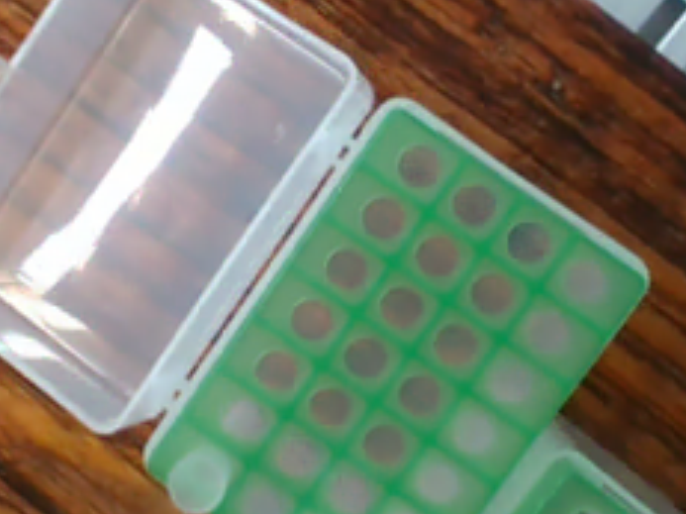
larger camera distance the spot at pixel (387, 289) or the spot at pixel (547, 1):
the spot at pixel (547, 1)
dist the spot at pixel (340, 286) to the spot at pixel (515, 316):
1.9 inches
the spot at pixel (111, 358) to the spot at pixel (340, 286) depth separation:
4.3 inches
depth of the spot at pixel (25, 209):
16.9 inches
